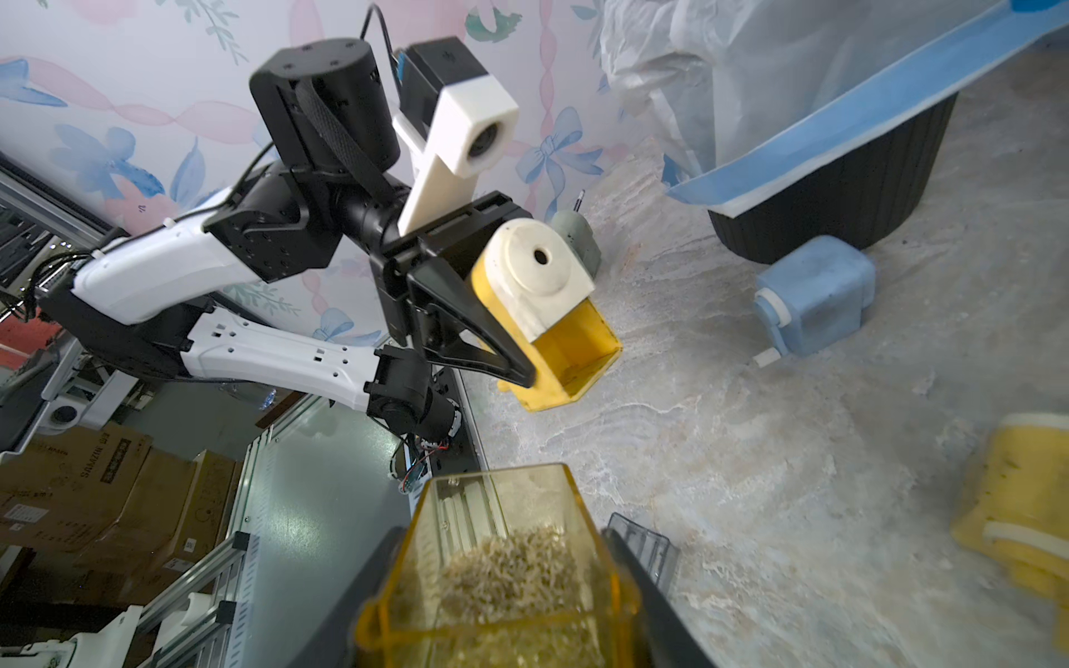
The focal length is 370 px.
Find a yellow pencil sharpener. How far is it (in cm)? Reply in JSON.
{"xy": [532, 284], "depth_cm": 17.4}
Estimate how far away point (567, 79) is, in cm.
63.4
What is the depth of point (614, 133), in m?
0.713
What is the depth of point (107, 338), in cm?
35.3
